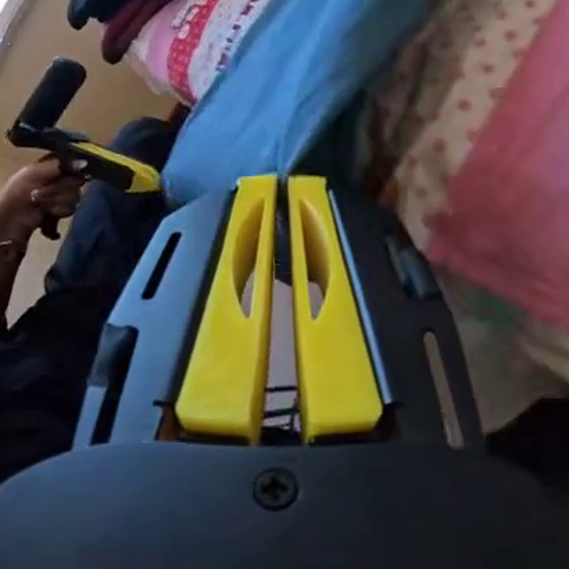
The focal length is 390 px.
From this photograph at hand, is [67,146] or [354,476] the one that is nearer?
[354,476]

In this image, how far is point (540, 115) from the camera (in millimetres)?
160

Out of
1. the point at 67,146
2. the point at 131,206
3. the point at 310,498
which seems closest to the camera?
the point at 310,498

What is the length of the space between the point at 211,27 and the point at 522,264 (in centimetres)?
44.6

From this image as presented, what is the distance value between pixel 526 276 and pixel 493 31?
144mm

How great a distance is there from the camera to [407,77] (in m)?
0.211

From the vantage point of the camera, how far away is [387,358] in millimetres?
74

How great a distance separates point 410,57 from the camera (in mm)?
212

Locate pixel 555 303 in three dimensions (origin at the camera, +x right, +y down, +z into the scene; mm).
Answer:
(132, 16, 168)

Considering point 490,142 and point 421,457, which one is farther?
point 490,142

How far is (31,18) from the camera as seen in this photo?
1.008 m

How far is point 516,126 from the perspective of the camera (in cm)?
16.8

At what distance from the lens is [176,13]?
0.509 meters

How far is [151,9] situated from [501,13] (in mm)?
659

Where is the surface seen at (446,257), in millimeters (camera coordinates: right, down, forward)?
(89, -12, 206)

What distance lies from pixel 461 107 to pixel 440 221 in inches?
2.55

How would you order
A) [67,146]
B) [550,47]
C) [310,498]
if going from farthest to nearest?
[67,146]
[550,47]
[310,498]

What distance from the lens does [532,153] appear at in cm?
16.4

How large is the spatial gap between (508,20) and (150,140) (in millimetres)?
443

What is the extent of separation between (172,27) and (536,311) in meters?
0.605

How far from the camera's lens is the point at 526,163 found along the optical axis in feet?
0.543

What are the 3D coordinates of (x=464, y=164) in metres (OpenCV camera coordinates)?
(0.096, -0.059, 0.187)

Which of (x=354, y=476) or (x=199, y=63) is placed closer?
(x=354, y=476)
